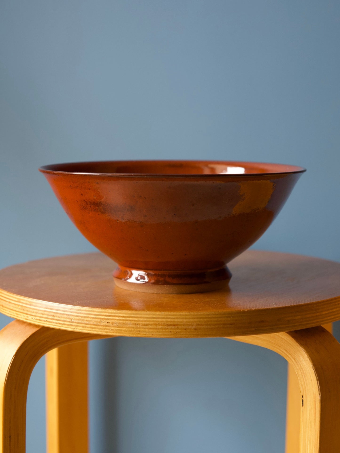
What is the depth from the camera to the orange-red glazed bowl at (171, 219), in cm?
103.6
